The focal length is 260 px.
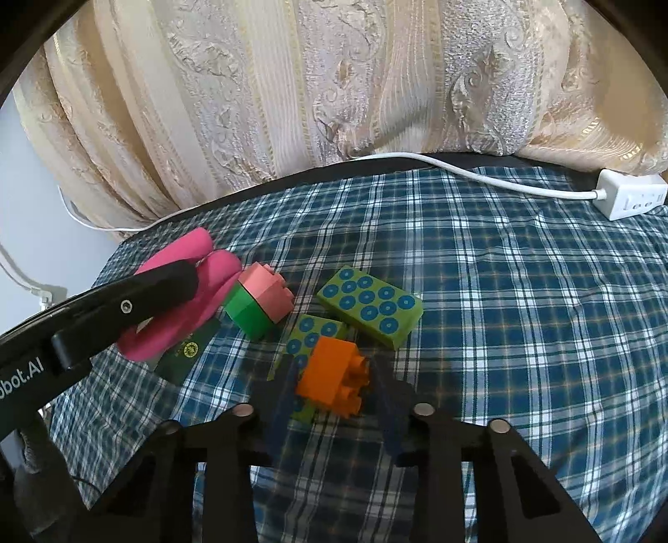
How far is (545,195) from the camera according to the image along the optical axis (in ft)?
0.560

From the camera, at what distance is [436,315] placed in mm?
146

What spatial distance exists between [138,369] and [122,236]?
49.2cm

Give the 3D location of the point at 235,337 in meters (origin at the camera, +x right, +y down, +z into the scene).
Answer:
(-0.075, 0.032, 0.181)

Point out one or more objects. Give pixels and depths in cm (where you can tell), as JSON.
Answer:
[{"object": "orange brick", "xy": [334, 376], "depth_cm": 11.0}, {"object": "cylinder", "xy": [184, 309]}, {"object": "larger green dotted brick", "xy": [370, 311], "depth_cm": 14.5}, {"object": "white power strip", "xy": [631, 196]}]

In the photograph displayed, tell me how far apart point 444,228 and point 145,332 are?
20.5cm

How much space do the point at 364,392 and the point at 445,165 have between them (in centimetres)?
23.6

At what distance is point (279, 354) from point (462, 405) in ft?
0.374

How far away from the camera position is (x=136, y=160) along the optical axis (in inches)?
11.97

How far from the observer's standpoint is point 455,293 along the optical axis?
0.495 ft

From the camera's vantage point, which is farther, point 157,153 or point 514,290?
point 157,153

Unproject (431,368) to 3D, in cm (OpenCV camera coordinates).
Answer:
(5.1, 4.0, 12.8)

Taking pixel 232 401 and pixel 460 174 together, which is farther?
pixel 460 174

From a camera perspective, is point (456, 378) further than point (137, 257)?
No

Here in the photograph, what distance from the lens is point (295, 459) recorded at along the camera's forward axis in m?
0.116

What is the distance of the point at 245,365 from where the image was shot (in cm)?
16.4

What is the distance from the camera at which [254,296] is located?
15.7cm

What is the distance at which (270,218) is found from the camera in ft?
0.912
